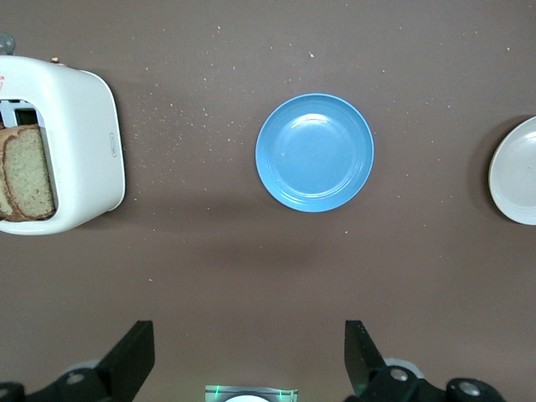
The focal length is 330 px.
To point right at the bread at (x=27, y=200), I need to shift 0.270 m left and 0.049 m up.
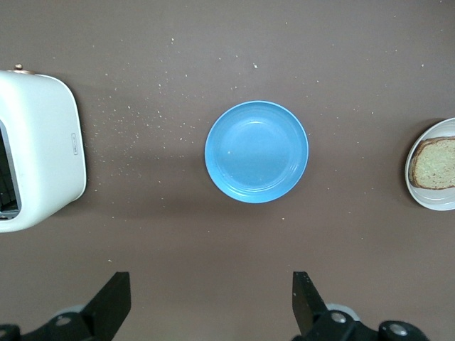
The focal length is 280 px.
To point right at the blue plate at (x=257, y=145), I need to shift 0.062 m right and 0.084 m up.
